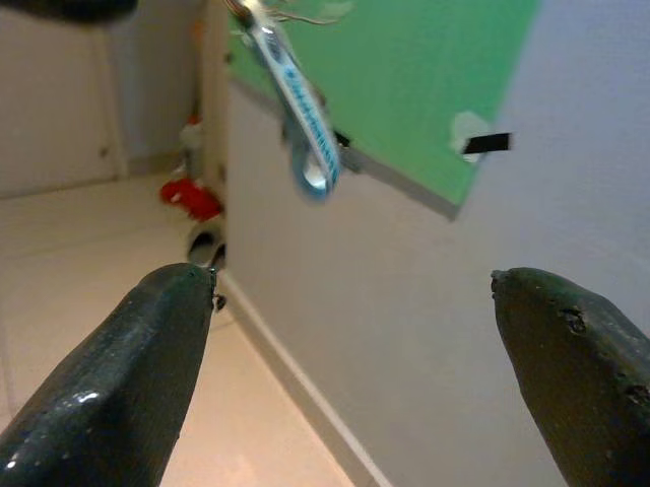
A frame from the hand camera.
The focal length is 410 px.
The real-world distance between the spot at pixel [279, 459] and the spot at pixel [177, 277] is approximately 87 cm.
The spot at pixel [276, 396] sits 93 cm from the camera.
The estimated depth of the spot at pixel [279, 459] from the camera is 83 cm.
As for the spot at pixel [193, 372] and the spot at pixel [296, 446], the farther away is the spot at pixel [296, 446].
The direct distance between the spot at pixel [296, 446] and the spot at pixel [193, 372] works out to 87 cm.
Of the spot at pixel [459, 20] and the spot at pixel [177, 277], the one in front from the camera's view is the spot at pixel [177, 277].
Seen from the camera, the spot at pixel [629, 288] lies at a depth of 34 cm.
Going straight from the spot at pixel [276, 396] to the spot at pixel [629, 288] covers 76 cm.
